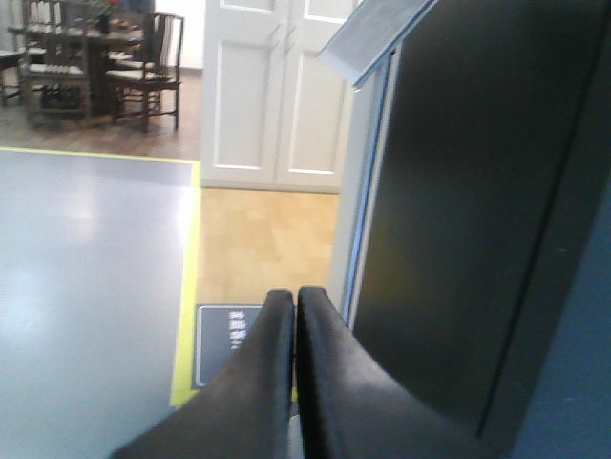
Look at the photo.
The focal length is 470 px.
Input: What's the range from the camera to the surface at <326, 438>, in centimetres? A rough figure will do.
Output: 7 cm
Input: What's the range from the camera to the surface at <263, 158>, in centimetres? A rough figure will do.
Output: 289 cm
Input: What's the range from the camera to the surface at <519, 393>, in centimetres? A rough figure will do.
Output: 70 cm
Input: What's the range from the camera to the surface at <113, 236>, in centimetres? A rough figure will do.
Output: 223 cm
